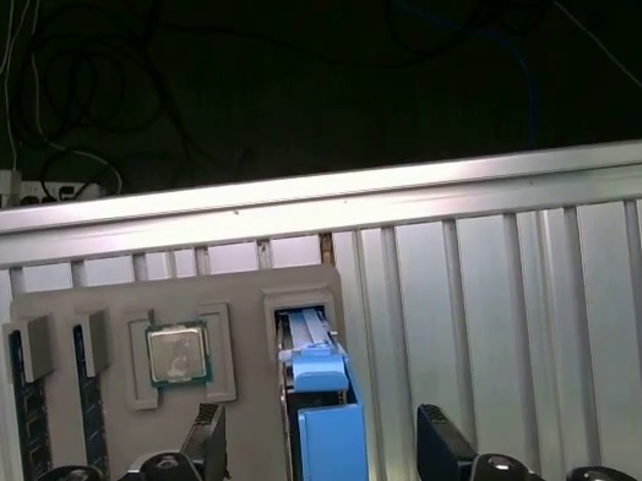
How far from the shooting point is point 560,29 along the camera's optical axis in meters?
1.190

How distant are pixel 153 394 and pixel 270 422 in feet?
0.242

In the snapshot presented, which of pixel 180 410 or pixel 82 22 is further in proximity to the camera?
pixel 82 22

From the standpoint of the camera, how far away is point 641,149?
32.1 centimetres

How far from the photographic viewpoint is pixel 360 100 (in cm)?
115.4

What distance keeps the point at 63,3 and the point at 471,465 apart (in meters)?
1.330

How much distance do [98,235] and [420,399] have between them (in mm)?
232

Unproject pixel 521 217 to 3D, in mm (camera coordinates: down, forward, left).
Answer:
(-15, 319, -129)

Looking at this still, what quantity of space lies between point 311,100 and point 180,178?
1.179 ft

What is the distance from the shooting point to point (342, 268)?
1.024 feet

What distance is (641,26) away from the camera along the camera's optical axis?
47.45 inches

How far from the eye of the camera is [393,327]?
1.035 ft

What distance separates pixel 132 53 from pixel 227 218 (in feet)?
3.241

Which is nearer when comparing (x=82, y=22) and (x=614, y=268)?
(x=614, y=268)

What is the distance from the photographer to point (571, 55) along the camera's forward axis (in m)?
1.194

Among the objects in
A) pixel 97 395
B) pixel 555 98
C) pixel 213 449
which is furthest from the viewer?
pixel 555 98

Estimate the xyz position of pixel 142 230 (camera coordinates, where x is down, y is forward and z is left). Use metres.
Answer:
(-0.006, 0.302, 0.113)

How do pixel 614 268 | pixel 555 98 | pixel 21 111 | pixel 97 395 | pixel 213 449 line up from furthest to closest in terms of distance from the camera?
pixel 555 98
pixel 21 111
pixel 614 268
pixel 97 395
pixel 213 449

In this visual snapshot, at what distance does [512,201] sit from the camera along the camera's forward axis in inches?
12.54

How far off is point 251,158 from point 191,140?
148 mm

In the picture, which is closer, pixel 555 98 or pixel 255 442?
pixel 255 442

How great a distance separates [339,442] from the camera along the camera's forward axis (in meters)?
0.152

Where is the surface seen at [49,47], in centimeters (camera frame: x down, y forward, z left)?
(-45.9, 109.7, 64.3)
